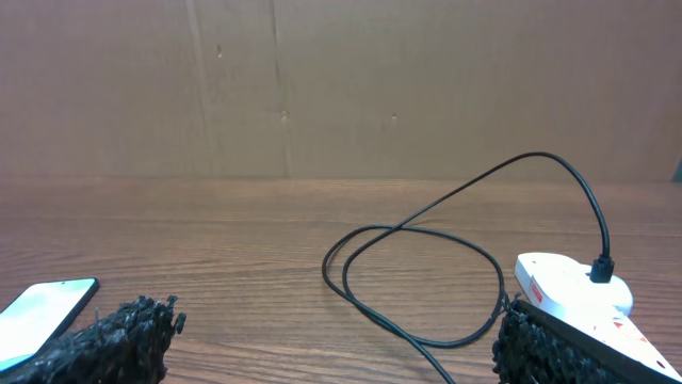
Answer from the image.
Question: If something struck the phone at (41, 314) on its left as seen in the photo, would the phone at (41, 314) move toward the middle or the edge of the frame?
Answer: The middle

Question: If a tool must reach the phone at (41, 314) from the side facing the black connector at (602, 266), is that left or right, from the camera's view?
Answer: Right

